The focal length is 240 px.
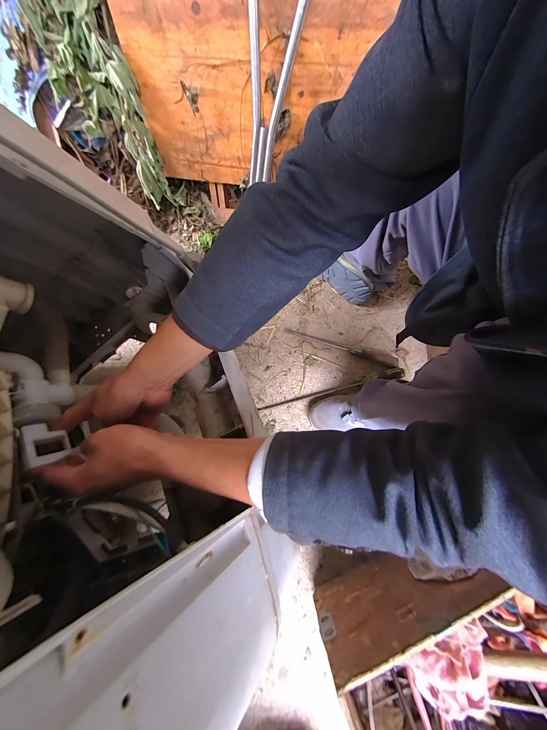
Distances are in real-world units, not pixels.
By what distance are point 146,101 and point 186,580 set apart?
875mm

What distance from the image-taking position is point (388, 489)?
0.611ft

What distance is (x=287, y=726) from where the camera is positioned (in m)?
0.43

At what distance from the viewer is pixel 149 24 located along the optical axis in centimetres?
45.8

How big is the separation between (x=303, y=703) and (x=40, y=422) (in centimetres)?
67.2

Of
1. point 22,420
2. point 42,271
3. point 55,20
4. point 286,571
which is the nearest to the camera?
point 286,571

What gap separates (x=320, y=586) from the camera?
481 mm

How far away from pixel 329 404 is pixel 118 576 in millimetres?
503

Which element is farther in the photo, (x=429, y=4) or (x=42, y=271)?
(x=42, y=271)

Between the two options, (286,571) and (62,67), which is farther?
(62,67)

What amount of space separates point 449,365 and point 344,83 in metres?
0.61

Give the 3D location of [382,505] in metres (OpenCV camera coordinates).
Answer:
(0.084, 0.108, 0.185)

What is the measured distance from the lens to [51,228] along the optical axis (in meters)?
0.37

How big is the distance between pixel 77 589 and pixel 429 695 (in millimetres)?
585

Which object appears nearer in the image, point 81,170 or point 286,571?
point 286,571

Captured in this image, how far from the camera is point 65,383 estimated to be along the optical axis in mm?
358

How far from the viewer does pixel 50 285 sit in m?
0.45

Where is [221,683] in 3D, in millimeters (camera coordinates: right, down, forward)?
(-32, 196, 148)

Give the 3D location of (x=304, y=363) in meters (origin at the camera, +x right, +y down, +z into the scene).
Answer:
(0.084, -0.004, 0.654)

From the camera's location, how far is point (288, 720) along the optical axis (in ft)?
1.42

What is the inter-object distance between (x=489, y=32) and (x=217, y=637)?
14.42 inches

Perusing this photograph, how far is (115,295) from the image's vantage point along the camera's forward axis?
48.3 cm

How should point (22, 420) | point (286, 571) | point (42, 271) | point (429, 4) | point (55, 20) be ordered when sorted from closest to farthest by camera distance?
point (429, 4) → point (286, 571) → point (22, 420) → point (42, 271) → point (55, 20)
